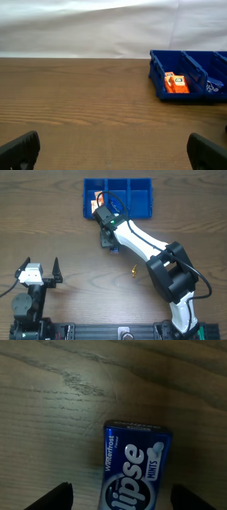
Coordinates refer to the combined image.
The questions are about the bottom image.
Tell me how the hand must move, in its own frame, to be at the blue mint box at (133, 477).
Right 0.2 inches, up 0.2 inches, back 0.0 inches
